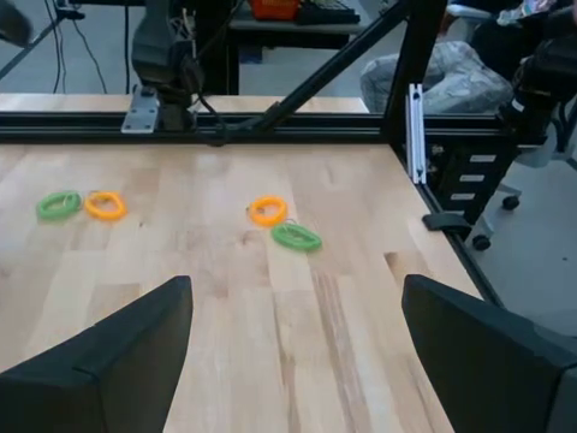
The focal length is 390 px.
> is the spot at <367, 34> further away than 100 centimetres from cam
No.
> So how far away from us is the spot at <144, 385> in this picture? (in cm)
7.2 centimetres.
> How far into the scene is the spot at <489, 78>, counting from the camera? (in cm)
140.7 centimetres.
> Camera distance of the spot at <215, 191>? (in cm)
53.0 centimetres.
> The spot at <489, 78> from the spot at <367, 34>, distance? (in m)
1.052 metres.
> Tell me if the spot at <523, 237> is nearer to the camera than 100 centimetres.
No.
